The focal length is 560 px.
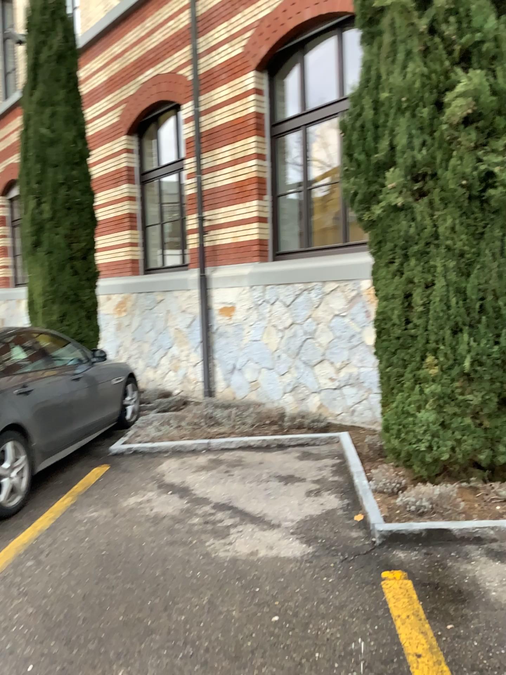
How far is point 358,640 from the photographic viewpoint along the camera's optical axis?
2.35m

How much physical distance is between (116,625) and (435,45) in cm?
351

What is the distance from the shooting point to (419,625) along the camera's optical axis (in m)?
2.27

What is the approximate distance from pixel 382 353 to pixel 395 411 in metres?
0.40

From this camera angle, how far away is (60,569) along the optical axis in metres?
3.19

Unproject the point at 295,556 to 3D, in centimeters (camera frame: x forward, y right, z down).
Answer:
(315, 24, 128)

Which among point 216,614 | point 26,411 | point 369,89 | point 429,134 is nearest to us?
point 216,614

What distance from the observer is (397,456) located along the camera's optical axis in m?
3.73

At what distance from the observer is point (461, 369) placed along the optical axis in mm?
3342

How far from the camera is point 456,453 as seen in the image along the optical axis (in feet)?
11.4

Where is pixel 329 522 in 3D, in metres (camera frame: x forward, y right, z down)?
(3.57, 0.50, 1.23)

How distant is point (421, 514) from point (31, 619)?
222cm

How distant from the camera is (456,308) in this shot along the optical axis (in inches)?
131

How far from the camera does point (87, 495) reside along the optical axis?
4.45 metres

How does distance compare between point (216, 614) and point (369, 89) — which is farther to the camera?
point (369, 89)

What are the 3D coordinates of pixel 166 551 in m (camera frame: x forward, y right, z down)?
(3.34, -0.51, 1.32)

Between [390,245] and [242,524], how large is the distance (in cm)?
204

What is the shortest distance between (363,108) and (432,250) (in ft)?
3.47

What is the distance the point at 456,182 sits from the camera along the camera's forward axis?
10.4 feet

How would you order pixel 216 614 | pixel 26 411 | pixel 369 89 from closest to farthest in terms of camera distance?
pixel 216 614
pixel 369 89
pixel 26 411

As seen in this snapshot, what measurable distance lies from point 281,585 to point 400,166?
246cm

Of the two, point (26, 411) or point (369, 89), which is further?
point (26, 411)
